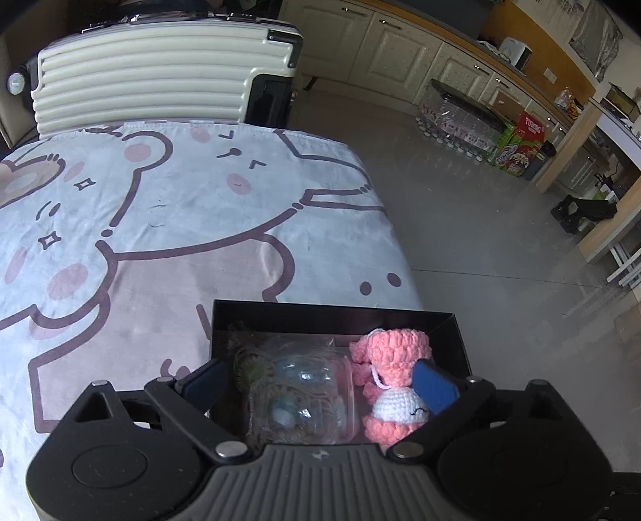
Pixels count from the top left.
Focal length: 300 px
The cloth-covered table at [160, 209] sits 11.4 inches from the camera.
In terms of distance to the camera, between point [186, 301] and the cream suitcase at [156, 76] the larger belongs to the cream suitcase at [156, 76].
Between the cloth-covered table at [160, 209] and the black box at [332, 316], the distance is 8.7 inches.
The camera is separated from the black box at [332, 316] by 9.2 inches.
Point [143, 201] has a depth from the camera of 11.4 inches.
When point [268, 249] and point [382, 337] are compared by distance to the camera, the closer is point [382, 337].
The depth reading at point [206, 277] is 10.2 inches.
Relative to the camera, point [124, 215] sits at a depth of 10.7 inches.
